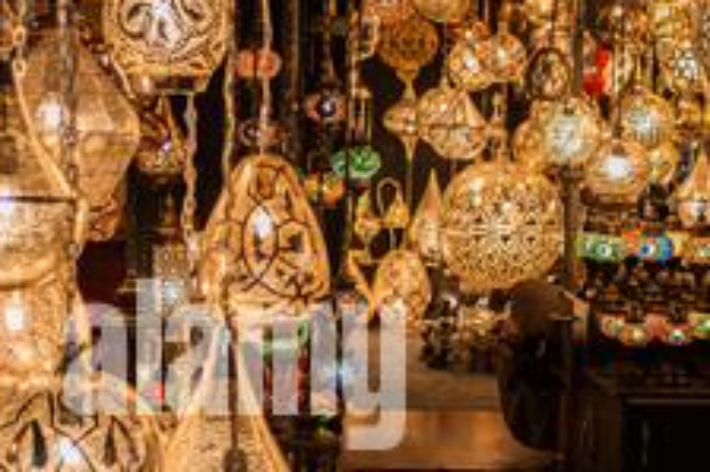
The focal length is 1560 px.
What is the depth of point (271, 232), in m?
2.13
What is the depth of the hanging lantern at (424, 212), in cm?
550.8
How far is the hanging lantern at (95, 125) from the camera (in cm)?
249.6
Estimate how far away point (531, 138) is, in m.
4.93
